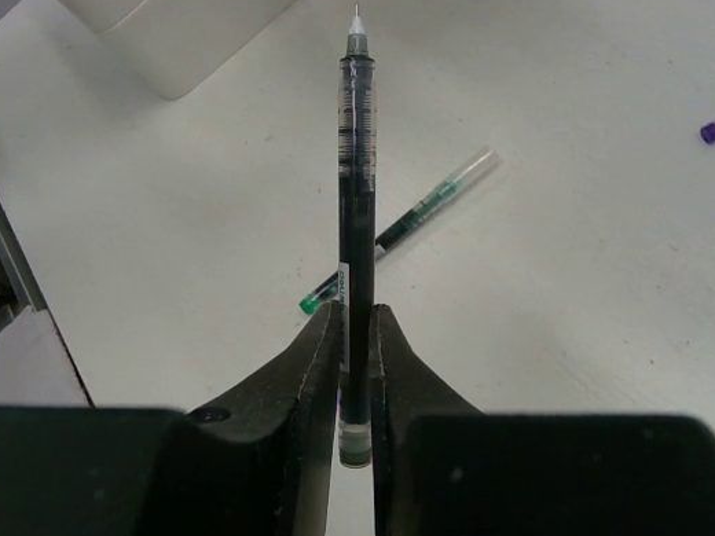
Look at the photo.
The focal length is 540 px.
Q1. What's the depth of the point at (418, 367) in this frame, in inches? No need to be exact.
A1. 4 in from the camera.

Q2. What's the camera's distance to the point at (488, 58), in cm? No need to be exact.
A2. 34 cm from the camera.

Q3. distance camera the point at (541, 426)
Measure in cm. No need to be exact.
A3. It's roughly 3 cm from the lens.

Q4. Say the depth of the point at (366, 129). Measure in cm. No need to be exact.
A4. Roughly 14 cm from the viewpoint.

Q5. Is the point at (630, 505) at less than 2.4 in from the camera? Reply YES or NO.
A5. YES

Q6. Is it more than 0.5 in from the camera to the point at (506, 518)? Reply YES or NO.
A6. YES

